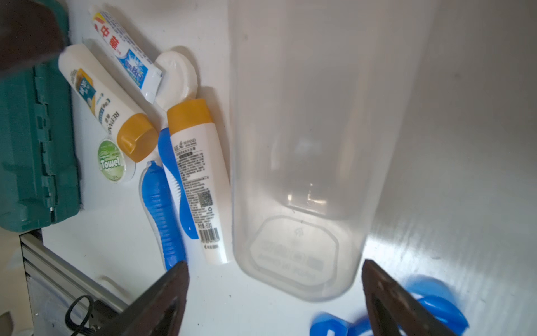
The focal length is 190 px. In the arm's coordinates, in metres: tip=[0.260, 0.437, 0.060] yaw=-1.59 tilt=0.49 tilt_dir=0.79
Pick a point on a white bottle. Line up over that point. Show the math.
White bottle: at (193, 128)
Going straight down, the gripper lands at: (297, 228)
Gap right in the image ≈ -0.075 m
Gap up in the image ≈ 0.069 m
Image right, in the arm's axes = (cos(yaw), sin(yaw)) = (cos(-1.59), sin(-1.59)) = (-0.019, -1.000)
Image up, in the arm's axes = (-sin(yaw), cos(yaw)) = (1.000, -0.019)
Move = gap right * image right + gap up * image up = -0.075 * (-0.019, -1.000) + 0.069 * (1.000, -0.019) = (0.070, 0.074) m
Goal = tip + move = (0.260, 0.437) + (0.070, 0.074) = (0.330, 0.511) m
Distance to move = sqrt(0.070^2 + 0.074^2) = 0.102 m
Lined up already (within 0.02 m)? 0.102 >= 0.02, so no
